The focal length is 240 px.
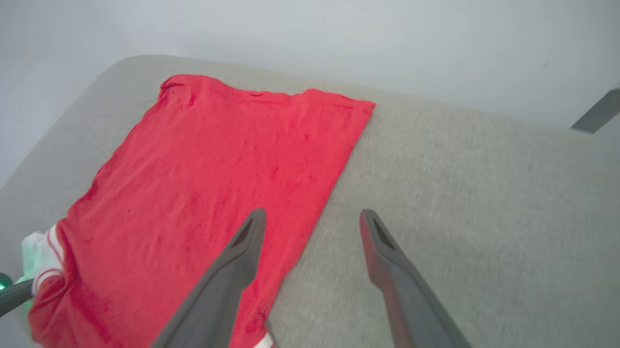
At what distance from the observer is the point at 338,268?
218mm

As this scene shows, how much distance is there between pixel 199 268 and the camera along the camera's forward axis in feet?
0.788

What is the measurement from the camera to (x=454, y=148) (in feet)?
0.834

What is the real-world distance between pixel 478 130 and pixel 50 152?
63.6 centimetres

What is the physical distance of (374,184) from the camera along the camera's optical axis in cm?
24.7

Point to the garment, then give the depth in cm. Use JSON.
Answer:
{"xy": [218, 159], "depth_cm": 30.0}

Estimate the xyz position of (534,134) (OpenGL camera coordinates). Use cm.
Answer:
(24.5, 4.4, -25.2)

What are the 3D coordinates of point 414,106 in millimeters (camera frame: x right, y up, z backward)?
(129, 83, -291)

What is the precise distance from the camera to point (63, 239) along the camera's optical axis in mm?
288

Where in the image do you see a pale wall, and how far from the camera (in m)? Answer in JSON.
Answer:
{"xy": [339, 34], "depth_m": 0.453}

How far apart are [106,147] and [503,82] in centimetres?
65.2

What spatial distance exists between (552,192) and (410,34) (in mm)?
322

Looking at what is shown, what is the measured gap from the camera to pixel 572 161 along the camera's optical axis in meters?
0.230

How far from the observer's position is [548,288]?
0.183m

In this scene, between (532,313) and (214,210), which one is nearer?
(532,313)

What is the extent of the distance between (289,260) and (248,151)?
143 mm

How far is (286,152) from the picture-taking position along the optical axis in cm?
28.4

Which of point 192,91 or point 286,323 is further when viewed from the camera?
point 192,91

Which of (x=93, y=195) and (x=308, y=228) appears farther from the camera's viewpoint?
(x=93, y=195)
